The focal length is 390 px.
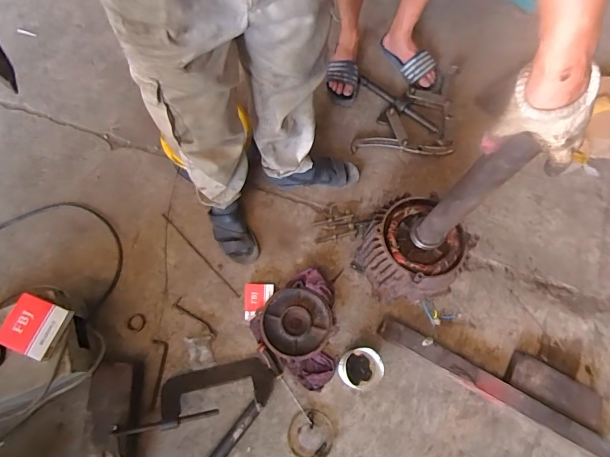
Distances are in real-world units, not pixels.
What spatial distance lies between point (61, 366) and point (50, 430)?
0.862 ft

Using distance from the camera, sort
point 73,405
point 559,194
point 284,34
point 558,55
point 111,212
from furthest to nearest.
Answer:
1. point 559,194
2. point 111,212
3. point 73,405
4. point 284,34
5. point 558,55

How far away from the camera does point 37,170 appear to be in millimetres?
1150

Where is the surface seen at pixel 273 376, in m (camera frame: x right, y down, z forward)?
(-0.083, 0.381, 1.004)

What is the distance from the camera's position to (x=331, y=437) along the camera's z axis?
982 mm

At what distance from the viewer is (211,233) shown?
113.8cm

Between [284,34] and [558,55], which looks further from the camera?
[284,34]

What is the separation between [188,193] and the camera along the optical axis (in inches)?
45.94

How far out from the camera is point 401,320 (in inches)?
42.90

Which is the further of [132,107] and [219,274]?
[132,107]

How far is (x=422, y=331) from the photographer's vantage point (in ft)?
3.59

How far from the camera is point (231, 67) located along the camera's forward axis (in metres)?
0.65

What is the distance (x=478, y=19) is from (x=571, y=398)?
4.181 ft

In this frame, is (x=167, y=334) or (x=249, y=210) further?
(x=249, y=210)

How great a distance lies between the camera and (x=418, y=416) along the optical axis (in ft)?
3.34

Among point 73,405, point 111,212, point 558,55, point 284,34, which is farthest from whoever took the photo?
point 111,212

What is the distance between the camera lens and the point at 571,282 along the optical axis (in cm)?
118.1

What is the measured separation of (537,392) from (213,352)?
0.83 meters

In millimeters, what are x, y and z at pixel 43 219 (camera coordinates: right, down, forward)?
(-766, -27, 1102)

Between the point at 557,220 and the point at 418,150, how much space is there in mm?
473

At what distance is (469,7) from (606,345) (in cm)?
120.8

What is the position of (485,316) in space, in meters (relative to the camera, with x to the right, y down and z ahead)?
(0.502, 0.245, 1.119)

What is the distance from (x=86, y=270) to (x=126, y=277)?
0.10m
